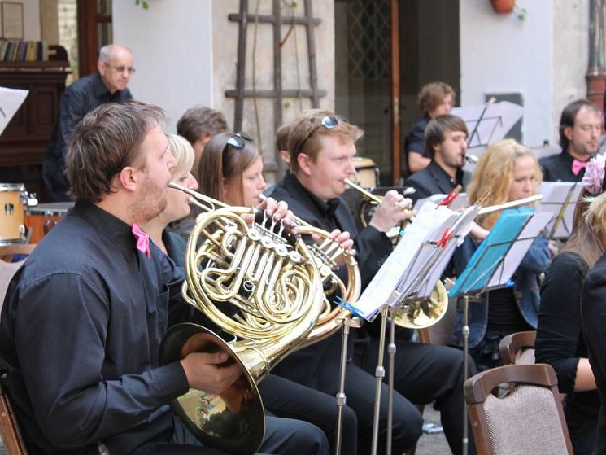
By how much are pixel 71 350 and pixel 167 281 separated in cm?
67

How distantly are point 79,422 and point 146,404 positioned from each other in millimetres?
176

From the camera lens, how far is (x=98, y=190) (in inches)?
101

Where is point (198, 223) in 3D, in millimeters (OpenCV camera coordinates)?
(-273, -11, 2695)

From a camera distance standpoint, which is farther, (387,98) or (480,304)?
(387,98)

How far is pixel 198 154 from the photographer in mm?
4921

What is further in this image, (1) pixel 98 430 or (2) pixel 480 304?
(2) pixel 480 304

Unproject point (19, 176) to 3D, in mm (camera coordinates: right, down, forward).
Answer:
(-2529, -458, 9258)

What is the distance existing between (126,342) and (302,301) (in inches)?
23.0

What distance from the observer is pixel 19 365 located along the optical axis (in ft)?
7.99

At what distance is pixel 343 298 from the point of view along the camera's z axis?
337 cm

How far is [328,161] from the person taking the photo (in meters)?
4.04

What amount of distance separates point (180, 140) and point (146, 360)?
3.74ft

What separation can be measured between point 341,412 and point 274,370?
1.74ft

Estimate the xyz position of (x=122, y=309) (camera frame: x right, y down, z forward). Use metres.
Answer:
(-0.43, 0.20, 2.46)

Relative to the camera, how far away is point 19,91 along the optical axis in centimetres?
564

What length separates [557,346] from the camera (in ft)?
10.4

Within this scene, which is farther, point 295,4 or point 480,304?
point 295,4

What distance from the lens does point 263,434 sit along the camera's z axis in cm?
247

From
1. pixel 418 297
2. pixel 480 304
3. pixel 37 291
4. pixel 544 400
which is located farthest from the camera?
pixel 480 304

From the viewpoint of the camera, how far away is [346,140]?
412 cm

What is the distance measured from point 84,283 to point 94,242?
0.57ft

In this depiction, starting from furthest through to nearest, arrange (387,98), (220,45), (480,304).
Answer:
(387,98)
(220,45)
(480,304)
